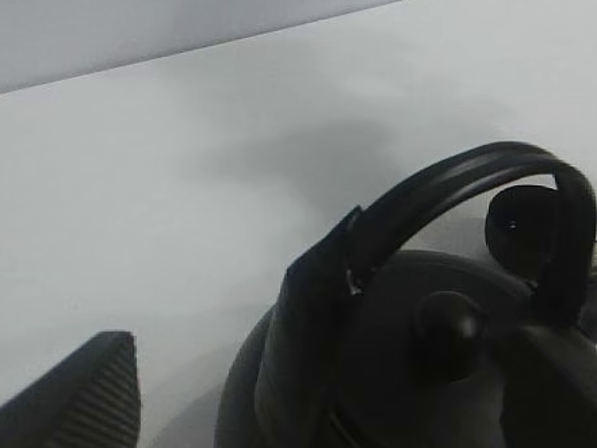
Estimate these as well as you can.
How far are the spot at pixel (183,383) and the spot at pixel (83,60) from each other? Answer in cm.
27.4 cm

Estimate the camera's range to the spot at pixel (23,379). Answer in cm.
29.8 cm

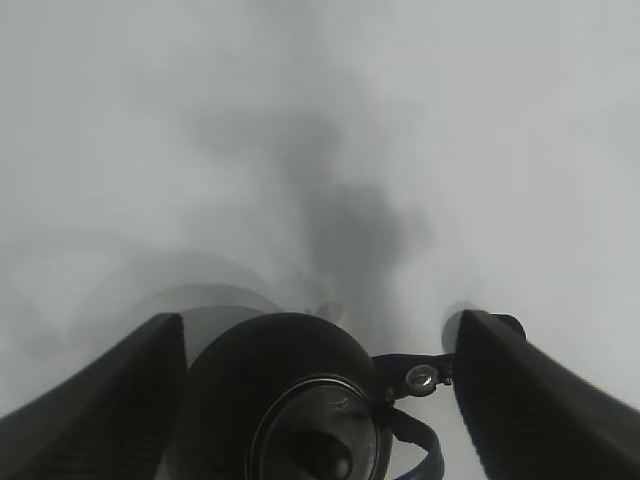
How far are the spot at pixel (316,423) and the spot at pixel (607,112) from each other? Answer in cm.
51.0 cm

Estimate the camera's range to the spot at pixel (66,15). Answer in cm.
31.2 cm

